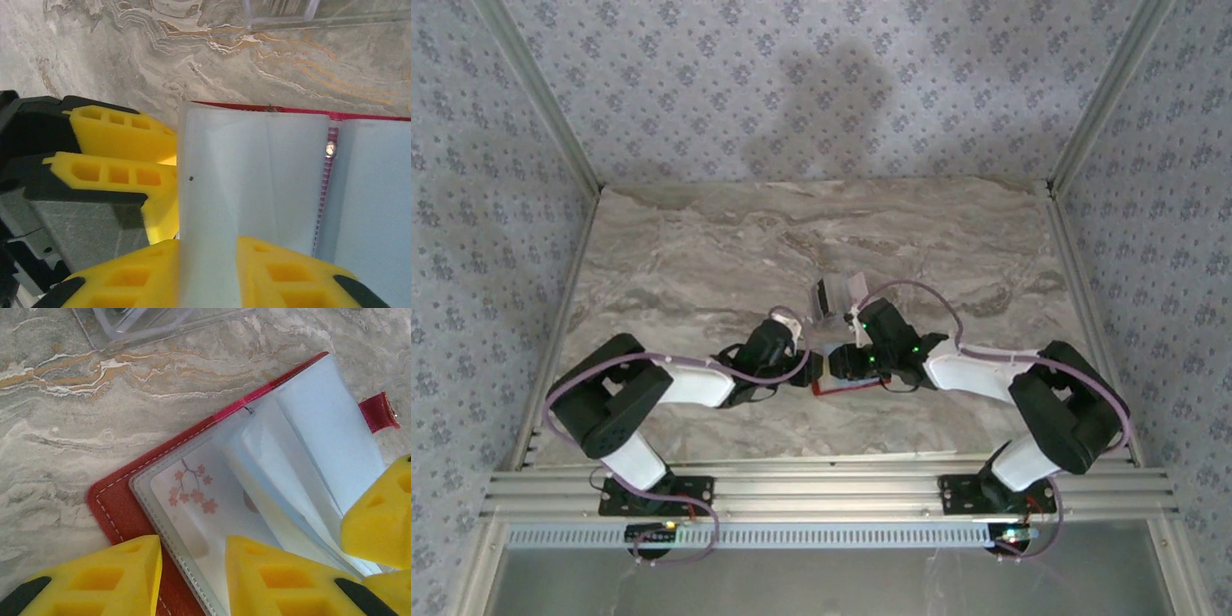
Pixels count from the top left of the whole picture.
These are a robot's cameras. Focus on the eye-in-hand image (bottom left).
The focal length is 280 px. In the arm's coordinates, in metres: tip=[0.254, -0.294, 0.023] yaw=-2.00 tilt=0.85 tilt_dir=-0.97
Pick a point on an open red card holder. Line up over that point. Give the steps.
Open red card holder: pixel (119, 503)
Spot straight below the gripper: (181, 549)
Offset right in the image ≈ -0.024 m
Offset up in the image ≈ 0.016 m
Image right, in the arm's axes = (cos(yaw), sin(yaw)) = (cos(-2.00), sin(-2.00)) = (-0.416, -0.909)
Image up, in the arm's axes = (-sin(yaw), cos(yaw)) = (0.909, -0.416)
Move = offset right × image right + offset up × image up = -0.024 × (-0.416, -0.909) + 0.016 × (0.909, -0.416) = (0.025, 0.015) m
Target = tip + move = (0.254, -0.294) + (0.025, 0.015) = (0.279, -0.279) m
Length of the move = √(0.025² + 0.015²) = 0.029 m
Lined up before moving (within 0.02 m)? 0.029 ≥ 0.02, so no
